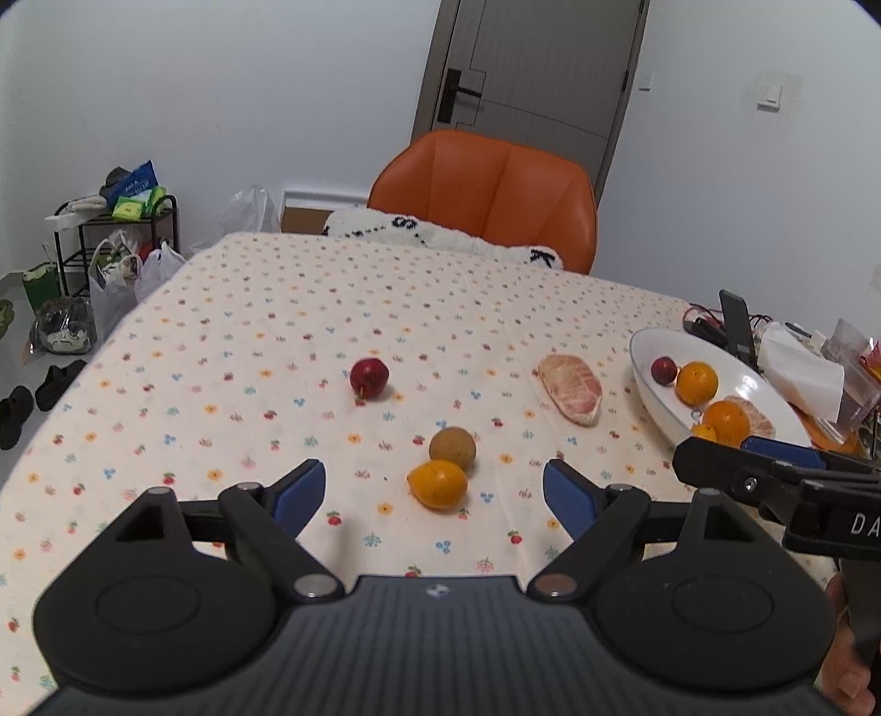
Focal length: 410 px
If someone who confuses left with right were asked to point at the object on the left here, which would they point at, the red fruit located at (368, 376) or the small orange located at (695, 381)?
The small orange.
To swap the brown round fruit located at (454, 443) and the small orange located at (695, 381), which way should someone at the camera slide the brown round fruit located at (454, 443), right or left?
Right.
